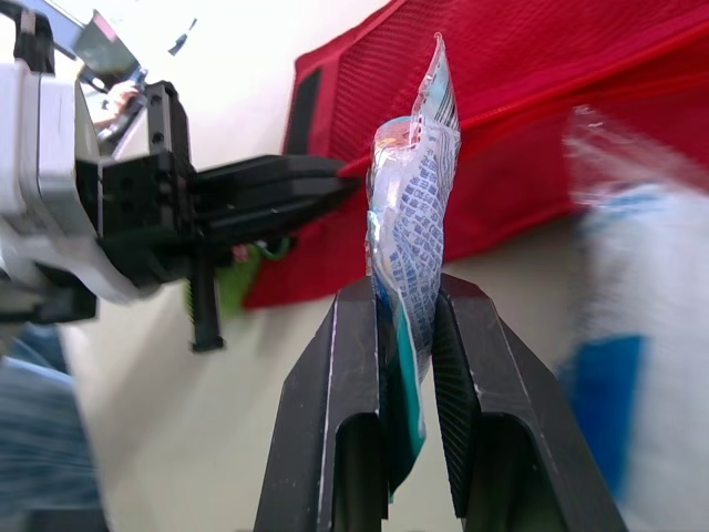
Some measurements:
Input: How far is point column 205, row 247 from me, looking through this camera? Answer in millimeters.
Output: 194 millimeters
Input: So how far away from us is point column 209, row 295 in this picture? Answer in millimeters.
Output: 198 millimeters
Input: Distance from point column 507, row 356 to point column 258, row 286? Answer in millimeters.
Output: 181 millimeters
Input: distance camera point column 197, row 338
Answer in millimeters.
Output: 192 millimeters
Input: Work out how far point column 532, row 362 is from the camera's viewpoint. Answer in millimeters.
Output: 66 millimeters
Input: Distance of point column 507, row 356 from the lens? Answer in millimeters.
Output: 66 millimeters
